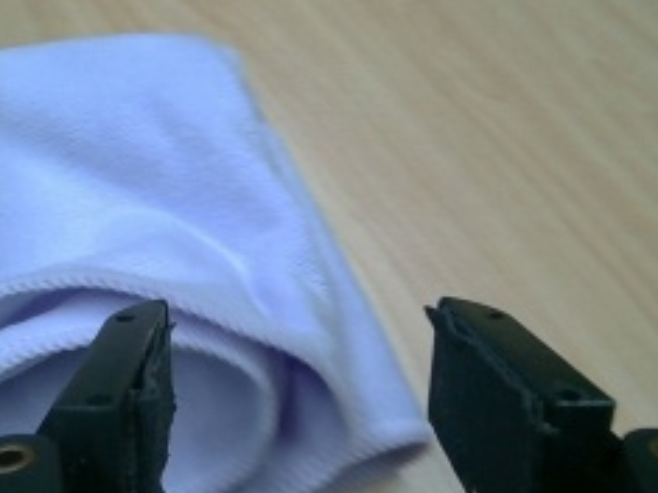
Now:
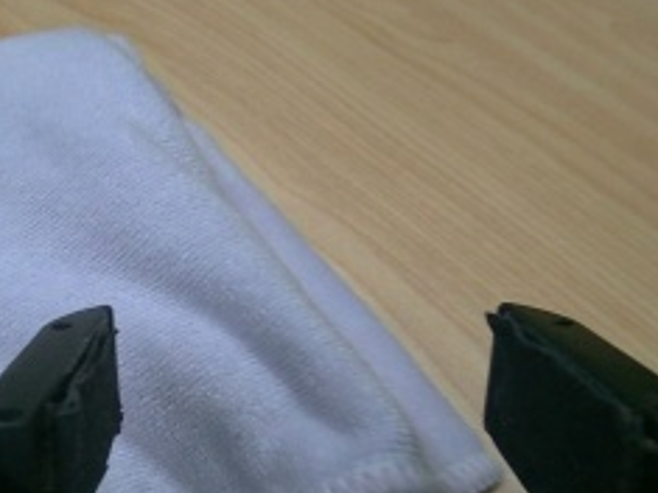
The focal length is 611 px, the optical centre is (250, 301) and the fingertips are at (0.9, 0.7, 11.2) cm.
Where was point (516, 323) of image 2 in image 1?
[450, 316]
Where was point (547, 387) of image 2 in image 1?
[473, 378]
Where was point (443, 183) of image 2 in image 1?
[461, 218]
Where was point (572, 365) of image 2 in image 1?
[491, 355]
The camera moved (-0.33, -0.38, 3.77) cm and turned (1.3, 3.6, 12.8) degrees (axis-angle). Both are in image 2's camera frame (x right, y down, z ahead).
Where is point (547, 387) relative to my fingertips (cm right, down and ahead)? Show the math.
In image 1: (473, 378)
Lens distortion: small
Without the rotation = (473, 378) rotated by (-1.3, -3.6, -12.8) degrees = (444, 344)
Disparity in x = 444 - 547 = -103 px
Pixels from centre = 444 - 250 = 194 px
Depth = (focal length * move right - pixels from centre * move ahead) / disparity = (611 * (-0.33) - 194 * 3.77) / (-103) = (-201.63 - 731.38) / (-103) = -933.01 / (-103) = 9.1 cm
Right of the camera = (x - centre x) * depth / focal length = (547 - 250) * 9.1 / 611 = 4.4 cm
Down from the camera = (y - centre y) * depth / focal length = (387 - 301) * 9.1 / 611 = 1.3 cm
Offset = (right, down, depth) - fingertips = (4.4, 1.3, 9.1) - (0.9, 0.7, 11.2) = (3.5, 0.6, -2.1) cm
Would closing now pinch that exact spot? maybe
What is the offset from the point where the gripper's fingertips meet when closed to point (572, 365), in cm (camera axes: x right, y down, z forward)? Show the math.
In image 1: (491, 355)
Lens distortion: small
Without the rotation = (491, 355) rotated by (-1.3, -3.6, -12.8) degrees = (456, 318)
Disparity in x = 456 - 572 = -116 px
Pixels from centre = 456 - 250 = 206 px
Depth = (focal length * move right - pixels from centre * move ahead) / disparity = (611 * (-0.33) - 206 * 3.77) / (-116) = (-201.63 - 776.62) / (-116) = -978.25 / (-116) = 8.4 cm
Right of the camera = (x - centre x) * depth / focal length = (572 - 250) * 8.4 / 611 = 4.4 cm
Down from the camera = (y - centre y) * depth / focal length = (365 - 301) * 8.4 / 611 = 0.9 cm
Offset = (right, down, depth) - fingertips = (4.4, 0.9, 8.4) - (0.9, 0.7, 11.2) = (3.5, 0.2, -2.8) cm
Would closing now pinch that exact spot? maybe
